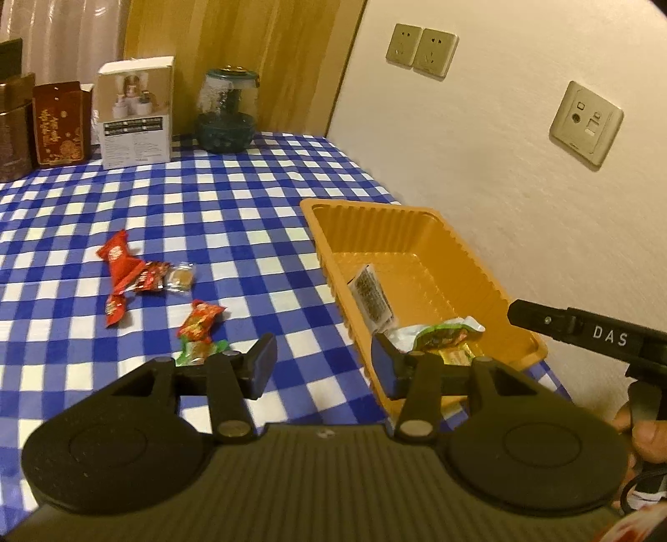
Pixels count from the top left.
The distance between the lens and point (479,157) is 40.7 centimeters.
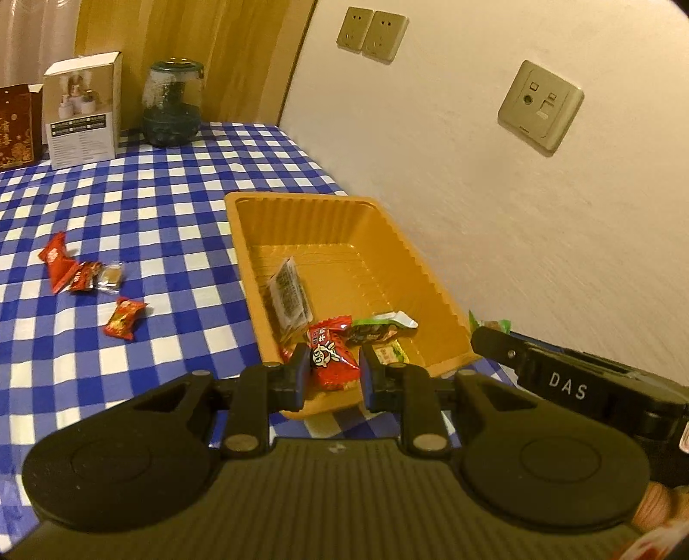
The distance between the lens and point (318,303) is 36.4 centimeters.
